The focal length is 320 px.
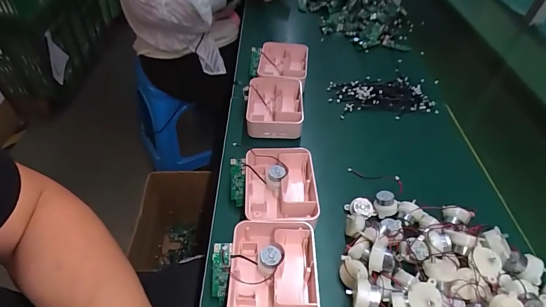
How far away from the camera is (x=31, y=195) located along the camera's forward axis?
314mm

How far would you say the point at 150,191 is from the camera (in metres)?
1.128

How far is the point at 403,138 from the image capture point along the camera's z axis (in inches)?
24.22

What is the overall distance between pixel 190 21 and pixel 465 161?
72.9cm

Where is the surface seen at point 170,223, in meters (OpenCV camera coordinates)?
(-0.372, 0.252, 1.163)

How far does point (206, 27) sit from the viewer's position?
2.929ft

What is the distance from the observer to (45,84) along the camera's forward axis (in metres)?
1.402

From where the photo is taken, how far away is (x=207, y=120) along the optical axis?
1117 millimetres

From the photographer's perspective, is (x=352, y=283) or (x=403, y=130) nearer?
(x=352, y=283)

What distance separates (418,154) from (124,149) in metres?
1.325

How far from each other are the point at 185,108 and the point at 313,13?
52.0cm

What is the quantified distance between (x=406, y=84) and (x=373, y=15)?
0.835 ft

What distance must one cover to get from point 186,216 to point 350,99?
77.6 cm

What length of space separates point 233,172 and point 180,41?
58.4 centimetres

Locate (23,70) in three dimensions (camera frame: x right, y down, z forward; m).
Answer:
(-1.042, -0.349, 1.341)

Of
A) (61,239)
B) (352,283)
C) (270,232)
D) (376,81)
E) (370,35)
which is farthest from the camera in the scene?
(370,35)

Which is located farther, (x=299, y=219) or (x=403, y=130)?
(x=403, y=130)

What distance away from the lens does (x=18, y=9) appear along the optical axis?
116.6cm

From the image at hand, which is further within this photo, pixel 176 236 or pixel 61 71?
pixel 61 71

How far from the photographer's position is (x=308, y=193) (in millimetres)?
492

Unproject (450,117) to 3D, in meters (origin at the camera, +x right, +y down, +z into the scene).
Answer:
(0.345, -0.070, 0.622)

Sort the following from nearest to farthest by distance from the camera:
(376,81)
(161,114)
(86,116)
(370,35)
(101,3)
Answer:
(376,81)
(370,35)
(161,114)
(86,116)
(101,3)

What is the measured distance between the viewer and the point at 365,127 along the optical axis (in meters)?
0.609
